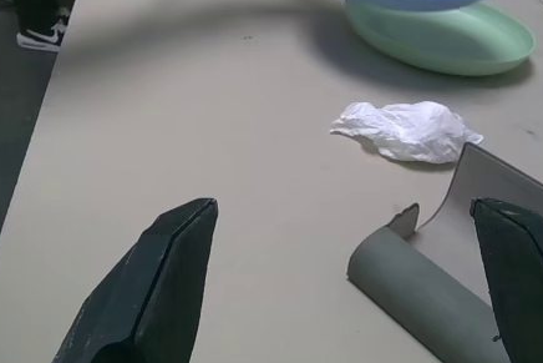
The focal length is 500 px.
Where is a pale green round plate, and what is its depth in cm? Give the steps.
Pixel: (476, 40)
Endpoints: (360, 36), (535, 41)
Span in pixels = √((535 − 360)² + (41 − 36)²) = 175 px
True span ≈ 17.4 cm
Distance from the camera = focal length × true span / span in pixels = 500 × 17.4 / 175 = 49.7 cm
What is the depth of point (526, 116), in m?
0.409
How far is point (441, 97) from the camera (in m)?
0.410
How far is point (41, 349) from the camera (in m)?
0.188
